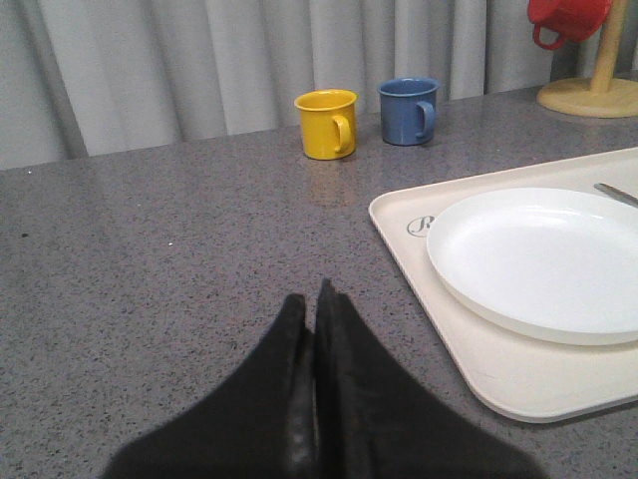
Query: Would you say the surface at (95, 134) sits under 1000 millimetres away from the camera?
Result: Yes
Query: Could you check which is nearer to the camera, the surface at (130, 390) or the surface at (548, 67)?
Result: The surface at (130, 390)
Query: Is the surface at (122, 55) more in the foreground than the surface at (20, 277)?
Result: No
Query: Measure the surface at (54, 324) to the surface at (130, 390), straight line. (in mm)
Result: 109 millimetres
Query: Find the depth of the surface at (54, 324). (in mm)
Result: 380 millimetres
